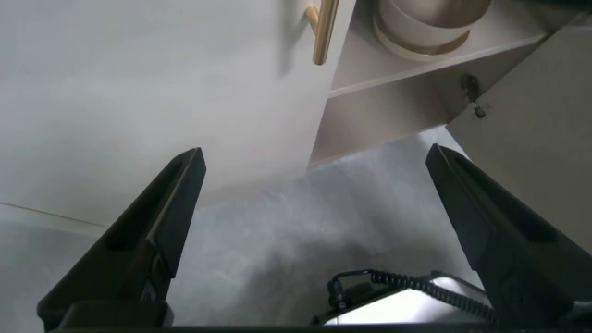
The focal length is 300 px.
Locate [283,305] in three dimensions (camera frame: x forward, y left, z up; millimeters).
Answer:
(680, 24, -306)

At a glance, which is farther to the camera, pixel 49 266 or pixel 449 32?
pixel 49 266

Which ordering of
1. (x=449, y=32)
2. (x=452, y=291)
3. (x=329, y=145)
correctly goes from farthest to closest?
(x=329, y=145), (x=452, y=291), (x=449, y=32)

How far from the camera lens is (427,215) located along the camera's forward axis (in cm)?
76.6

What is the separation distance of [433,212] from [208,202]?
55.6cm

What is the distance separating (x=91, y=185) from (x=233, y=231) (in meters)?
0.398

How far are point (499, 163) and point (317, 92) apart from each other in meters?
0.509

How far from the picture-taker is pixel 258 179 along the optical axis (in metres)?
0.572

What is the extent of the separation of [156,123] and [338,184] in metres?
0.558

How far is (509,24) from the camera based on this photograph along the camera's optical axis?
0.448 meters

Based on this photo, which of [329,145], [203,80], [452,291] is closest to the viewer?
[203,80]

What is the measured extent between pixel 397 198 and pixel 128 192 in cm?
61.3

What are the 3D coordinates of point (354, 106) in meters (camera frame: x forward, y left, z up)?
(0.704, -0.142, 0.149)

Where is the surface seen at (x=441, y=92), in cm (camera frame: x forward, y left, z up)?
(70.3, -34.7, 18.4)

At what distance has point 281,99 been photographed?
0.315 metres

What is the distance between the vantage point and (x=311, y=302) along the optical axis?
687mm

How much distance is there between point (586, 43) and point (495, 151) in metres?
0.255

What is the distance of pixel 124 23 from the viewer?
6.68 inches

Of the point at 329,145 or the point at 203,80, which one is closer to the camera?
the point at 203,80

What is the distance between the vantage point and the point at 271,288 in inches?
27.14

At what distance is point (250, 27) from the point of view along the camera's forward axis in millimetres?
203

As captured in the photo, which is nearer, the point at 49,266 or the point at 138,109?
the point at 138,109

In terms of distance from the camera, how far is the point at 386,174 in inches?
31.16
